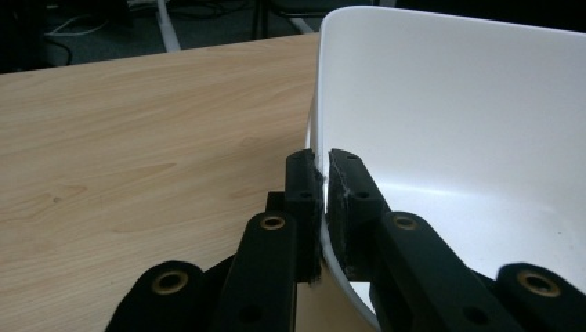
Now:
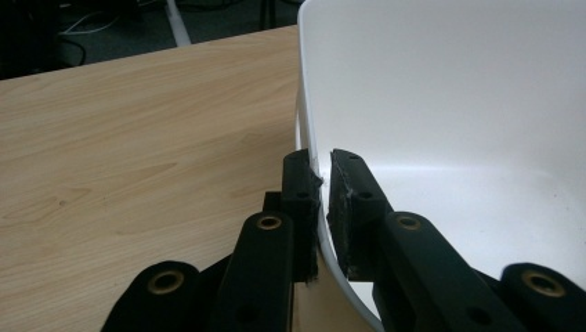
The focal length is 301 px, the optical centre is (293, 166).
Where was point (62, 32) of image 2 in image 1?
[48, 33]
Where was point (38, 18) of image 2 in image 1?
[22, 17]
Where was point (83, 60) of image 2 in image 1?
[69, 61]
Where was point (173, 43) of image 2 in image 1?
[163, 49]
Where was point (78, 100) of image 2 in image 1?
[73, 98]
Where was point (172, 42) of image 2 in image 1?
[161, 47]
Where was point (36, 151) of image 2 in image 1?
[29, 147]
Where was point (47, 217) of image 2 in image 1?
[40, 214]
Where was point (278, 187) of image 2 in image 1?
[280, 188]
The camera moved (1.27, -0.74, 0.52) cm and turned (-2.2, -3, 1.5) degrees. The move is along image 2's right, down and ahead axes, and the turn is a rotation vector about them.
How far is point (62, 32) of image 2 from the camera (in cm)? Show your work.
Match in image 1: (48, 33)
Lens distortion: small
Corrected for the turn = (48, 33) rotated by (2.2, 3, -1.5) degrees = (66, 31)
Parallax in x = 66 - 62 = 4 px, too small to triangulate
Depth by eye ≈ 154.0 cm
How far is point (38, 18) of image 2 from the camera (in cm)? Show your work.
Match in image 1: (22, 17)
Lens distortion: small
Corrected for the turn = (22, 17) rotated by (2.2, 3, -1.5) degrees = (41, 16)
Parallax in x = 41 - 38 = 3 px, too small to triangulate
Depth by eye ≈ 138.9 cm
